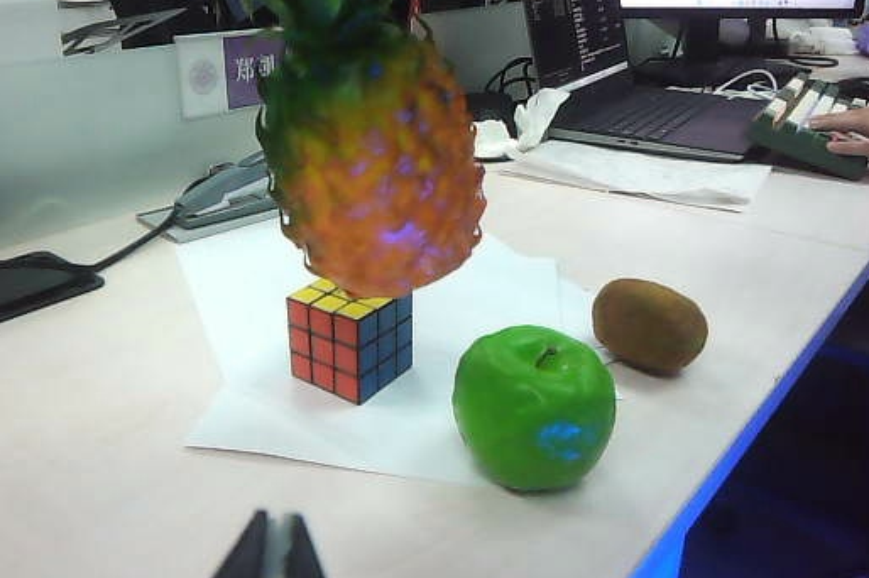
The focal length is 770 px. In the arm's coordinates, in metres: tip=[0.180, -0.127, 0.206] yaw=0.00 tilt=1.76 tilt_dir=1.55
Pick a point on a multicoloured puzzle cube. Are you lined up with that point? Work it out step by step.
Multicoloured puzzle cube: pixel (350, 340)
Where the gripper would land, going straight down: below the picture
Offset right in the picture ≈ -0.004 m
Offset up in the picture ≈ 0.324 m
Picture right, in the arm's axes = (cos(yaw), sin(yaw)) = (cos(0.00), sin(0.00)) = (1.000, 0.000)
Picture up, in the arm's axes = (-sin(yaw), cos(yaw)) = (0.000, 1.000)
Move = offset right × picture right + offset up × picture up = -0.004 × (1.000, 0.000) + 0.324 × (0.000, 1.000) = (-0.004, 0.324) m
Target = tip + move = (0.180, -0.127) + (-0.004, 0.324) = (0.176, 0.197) m
Length of the move = √((-0.004)² + 0.324²) = 0.324 m
Lined up (within 0.02 m)? 0.324 ≥ 0.02, so no
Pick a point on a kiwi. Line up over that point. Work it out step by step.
Kiwi: pixel (646, 327)
Where the gripper would land, going straight down: below the picture
Offset right in the picture ≈ 0.179 m
Offset up in the picture ≈ 0.358 m
Picture right, in the arm's axes = (cos(yaw), sin(yaw)) = (cos(0.00), sin(0.00)) = (1.000, 0.000)
Picture up, in the arm's axes = (-sin(yaw), cos(yaw)) = (0.000, 1.000)
Move = offset right × picture right + offset up × picture up = 0.179 × (1.000, 0.000) + 0.358 × (0.000, 1.000) = (0.179, 0.358) m
Target = tip + move = (0.180, -0.127) + (0.179, 0.358) = (0.359, 0.231) m
Length of the move = √(0.179² + 0.358²) = 0.400 m
Lined up already (within 0.02 m)? 0.400 ≥ 0.02, so no
